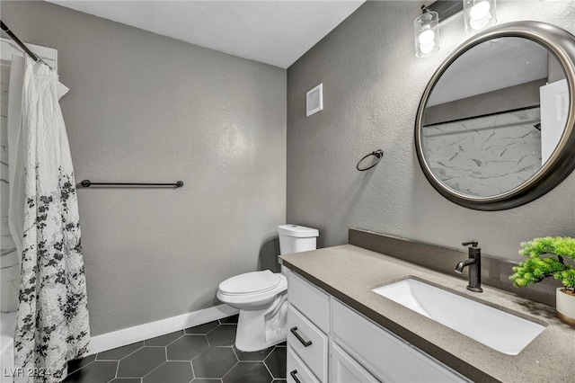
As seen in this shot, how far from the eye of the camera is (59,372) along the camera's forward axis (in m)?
1.34

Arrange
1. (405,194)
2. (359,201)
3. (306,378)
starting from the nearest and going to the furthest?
(306,378) < (405,194) < (359,201)

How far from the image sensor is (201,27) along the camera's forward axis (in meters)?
1.85

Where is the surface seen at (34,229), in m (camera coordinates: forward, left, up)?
(1.29, 1.37, -0.21)

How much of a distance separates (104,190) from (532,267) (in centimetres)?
232

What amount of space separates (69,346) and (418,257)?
2.11 meters

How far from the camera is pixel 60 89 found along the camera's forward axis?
5.04 feet

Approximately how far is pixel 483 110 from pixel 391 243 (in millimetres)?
761

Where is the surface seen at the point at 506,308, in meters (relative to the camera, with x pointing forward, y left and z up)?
(0.77, -0.70, -0.38)

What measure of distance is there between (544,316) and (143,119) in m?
2.40

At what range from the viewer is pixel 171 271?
196 centimetres

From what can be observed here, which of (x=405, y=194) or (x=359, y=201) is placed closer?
(x=405, y=194)

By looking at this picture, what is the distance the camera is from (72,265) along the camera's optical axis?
1.48m

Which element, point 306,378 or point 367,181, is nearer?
point 306,378

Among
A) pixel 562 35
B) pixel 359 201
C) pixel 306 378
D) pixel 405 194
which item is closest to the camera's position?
pixel 562 35

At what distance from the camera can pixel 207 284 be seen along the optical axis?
211 cm

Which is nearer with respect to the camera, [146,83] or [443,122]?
[443,122]

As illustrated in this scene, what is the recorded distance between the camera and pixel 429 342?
594mm

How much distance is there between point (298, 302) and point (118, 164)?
5.34ft

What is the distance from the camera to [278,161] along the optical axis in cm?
243

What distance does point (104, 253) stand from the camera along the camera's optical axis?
173cm

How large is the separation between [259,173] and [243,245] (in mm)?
711

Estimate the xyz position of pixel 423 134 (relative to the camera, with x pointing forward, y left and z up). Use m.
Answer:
(1.23, -0.70, 0.29)
